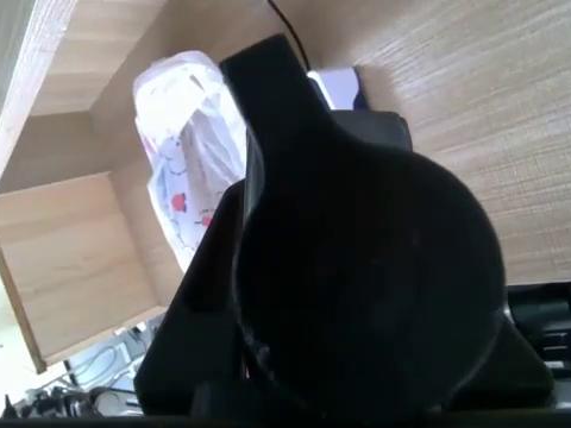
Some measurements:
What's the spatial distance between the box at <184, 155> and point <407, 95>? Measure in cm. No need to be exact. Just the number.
36
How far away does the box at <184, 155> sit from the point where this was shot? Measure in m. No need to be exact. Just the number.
0.61
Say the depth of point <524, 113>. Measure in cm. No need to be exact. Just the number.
32
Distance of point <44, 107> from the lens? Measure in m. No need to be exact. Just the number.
0.75
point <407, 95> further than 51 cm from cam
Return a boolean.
False
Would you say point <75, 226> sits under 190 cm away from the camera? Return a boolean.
True
